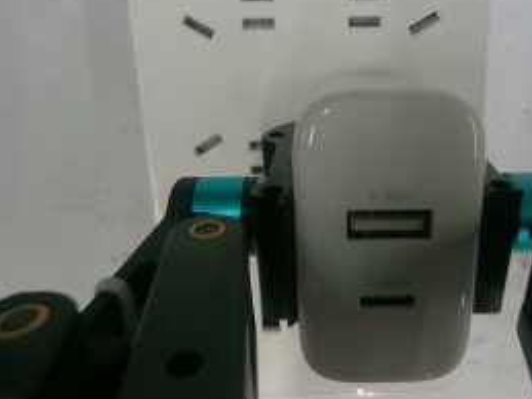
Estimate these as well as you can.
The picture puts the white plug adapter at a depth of 2.4 inches.
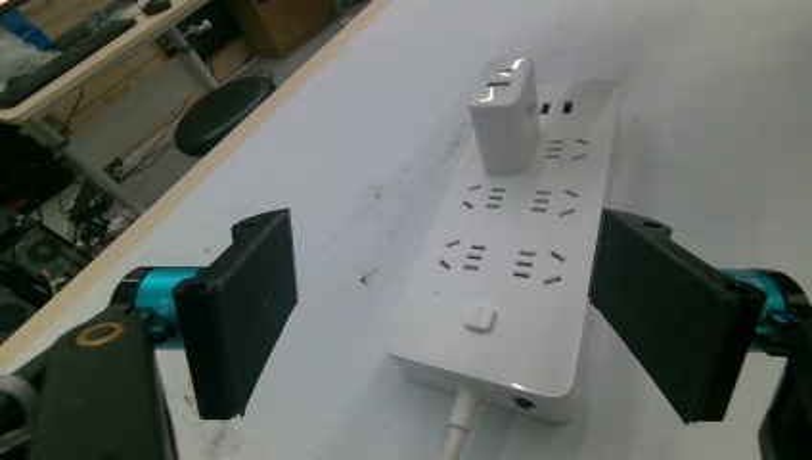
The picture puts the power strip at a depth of 7.2 inches.
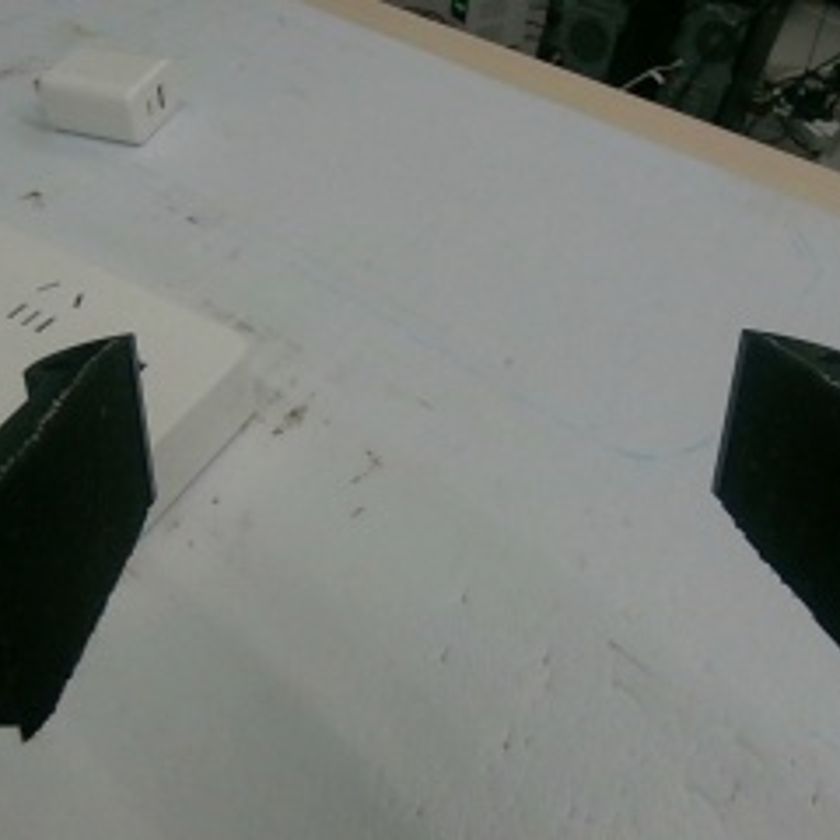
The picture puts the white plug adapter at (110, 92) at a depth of 14.1 inches.
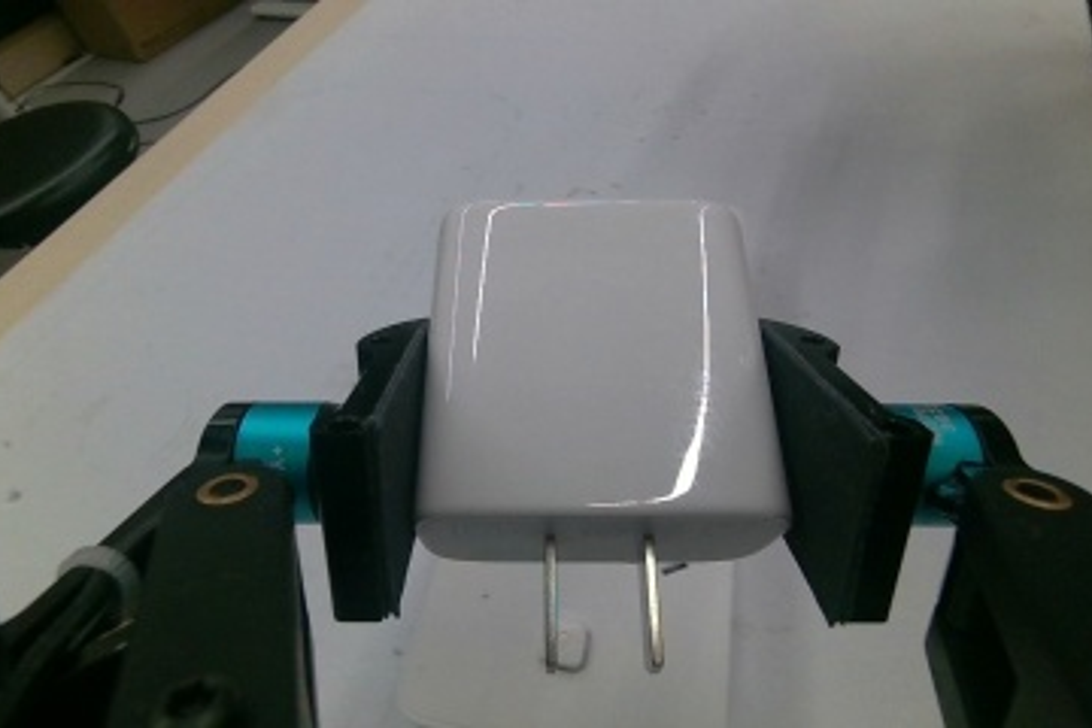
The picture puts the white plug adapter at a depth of 3.4 inches.
